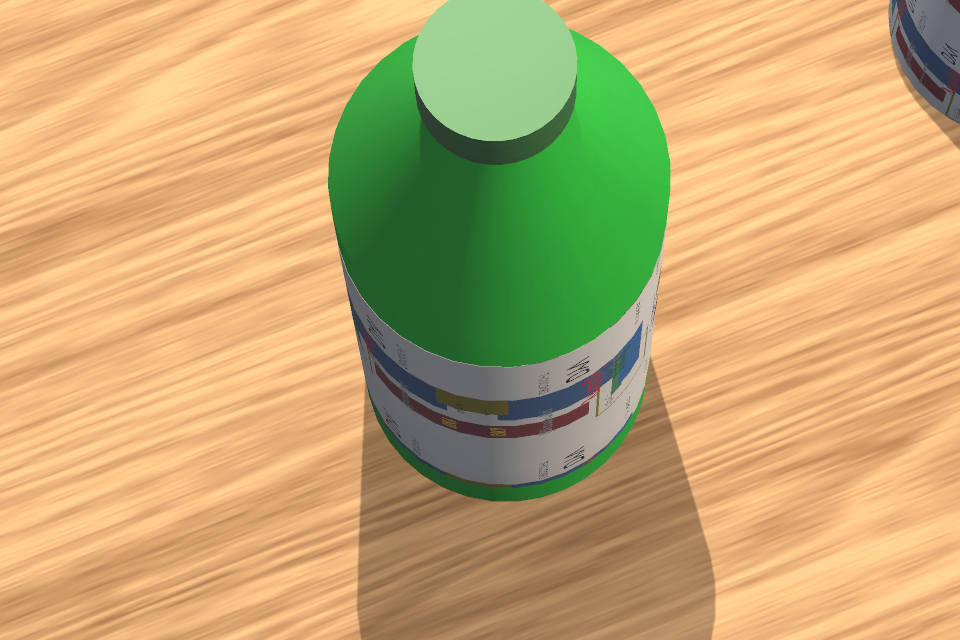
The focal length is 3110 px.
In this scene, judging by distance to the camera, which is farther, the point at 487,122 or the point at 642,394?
the point at 642,394

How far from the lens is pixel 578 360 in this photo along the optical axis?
644mm

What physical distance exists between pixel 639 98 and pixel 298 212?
0.170 meters

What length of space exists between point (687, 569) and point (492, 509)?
0.049 metres

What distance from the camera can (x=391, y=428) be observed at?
28.94 inches

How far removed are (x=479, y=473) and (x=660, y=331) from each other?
0.219 ft

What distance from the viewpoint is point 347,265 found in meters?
0.633

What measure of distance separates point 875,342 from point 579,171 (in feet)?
0.619

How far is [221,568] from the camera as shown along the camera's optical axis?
74.8 cm

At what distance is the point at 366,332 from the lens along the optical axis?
2.188 ft

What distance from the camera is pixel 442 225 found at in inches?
23.44

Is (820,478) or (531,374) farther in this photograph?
(820,478)

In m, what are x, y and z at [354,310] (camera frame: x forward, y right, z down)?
(0.668, -0.027, -0.002)

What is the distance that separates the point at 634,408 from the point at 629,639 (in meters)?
0.055

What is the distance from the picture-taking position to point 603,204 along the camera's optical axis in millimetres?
601

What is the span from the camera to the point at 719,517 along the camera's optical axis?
74.9cm

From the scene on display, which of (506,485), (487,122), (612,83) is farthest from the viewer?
(506,485)

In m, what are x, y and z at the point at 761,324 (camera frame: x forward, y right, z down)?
(0.762, 0.069, 0.001)

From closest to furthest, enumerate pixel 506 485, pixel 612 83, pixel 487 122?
pixel 487 122, pixel 612 83, pixel 506 485

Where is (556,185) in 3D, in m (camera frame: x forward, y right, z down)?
(0.589, 0.015, -0.025)

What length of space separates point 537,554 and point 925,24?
0.157 metres

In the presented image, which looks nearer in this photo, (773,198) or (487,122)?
(487,122)

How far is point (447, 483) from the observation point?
29.37 inches
